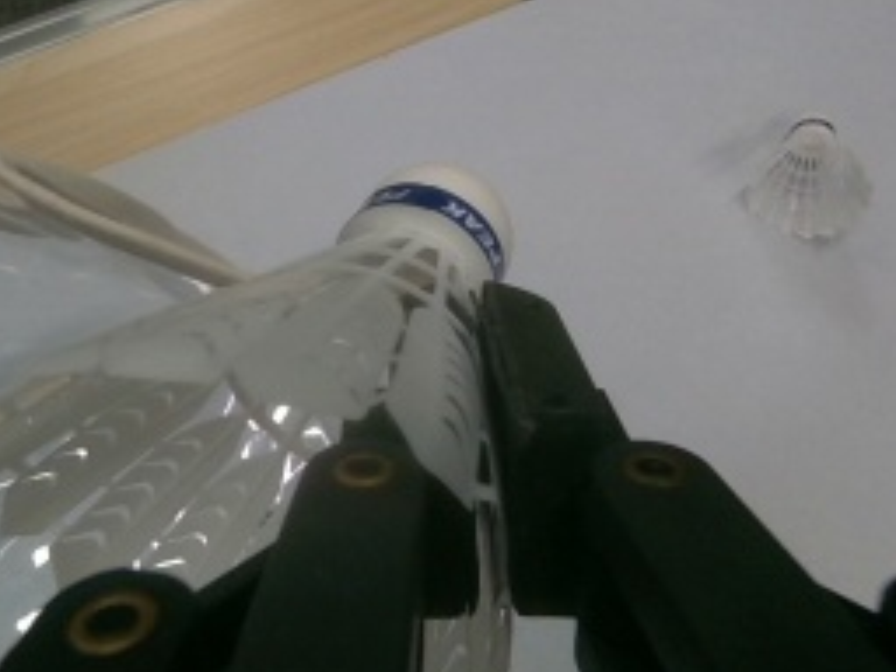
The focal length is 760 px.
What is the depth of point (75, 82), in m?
0.421
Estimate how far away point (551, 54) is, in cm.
46.7
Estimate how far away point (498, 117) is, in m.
0.441
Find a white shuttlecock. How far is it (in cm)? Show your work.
Location: (806, 197)
Opposite edges: (774, 155), (855, 217)
Size in the image = √((855 - 774)² + (217 - 155)²) = 102 px
Real size ≈ 5.8 cm
Distance = focal length × real size / size in the image = 760 × 5.8 / 102 = 43.2 cm
